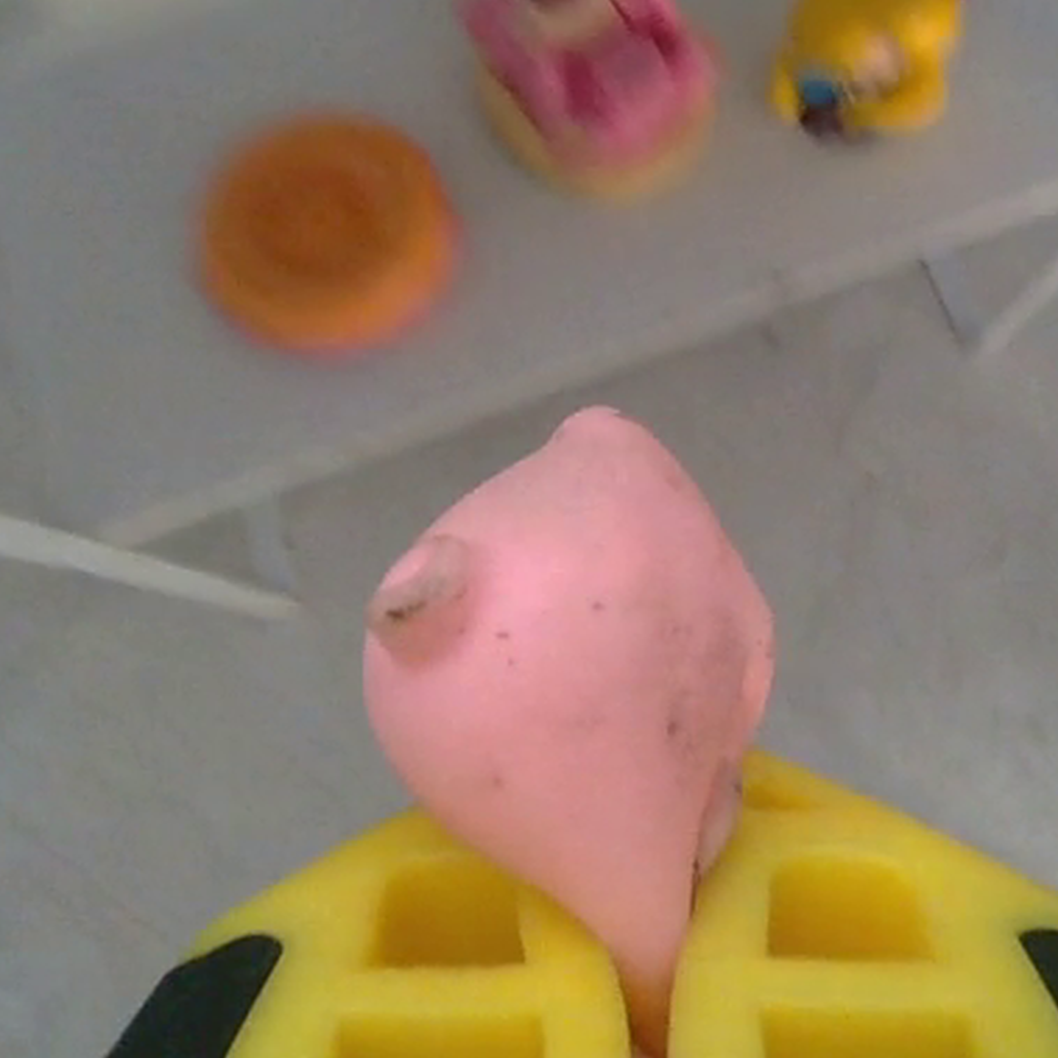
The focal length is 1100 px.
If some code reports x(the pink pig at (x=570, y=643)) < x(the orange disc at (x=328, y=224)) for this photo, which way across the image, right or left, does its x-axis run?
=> Left.
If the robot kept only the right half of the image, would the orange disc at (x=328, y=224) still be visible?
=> No.
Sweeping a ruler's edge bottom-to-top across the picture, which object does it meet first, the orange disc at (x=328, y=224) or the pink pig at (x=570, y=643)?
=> The pink pig.
